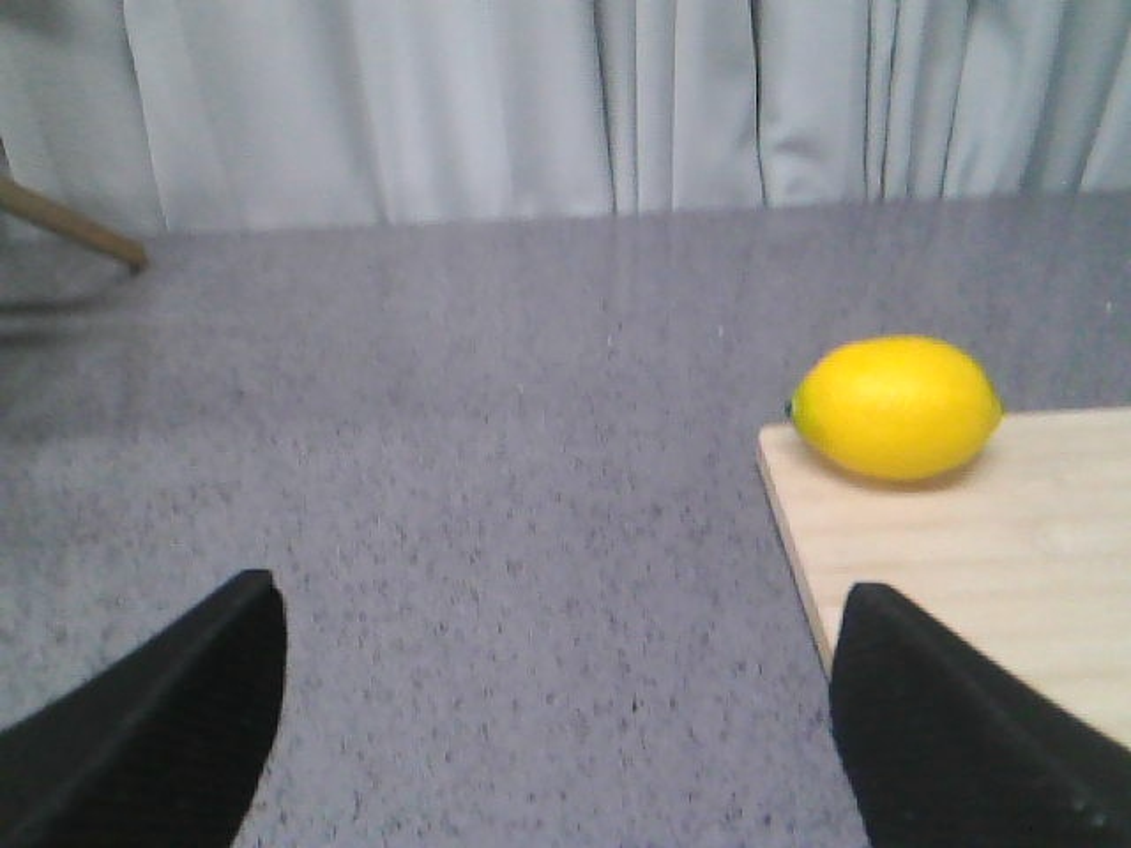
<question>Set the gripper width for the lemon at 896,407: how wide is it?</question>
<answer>6.3cm</answer>
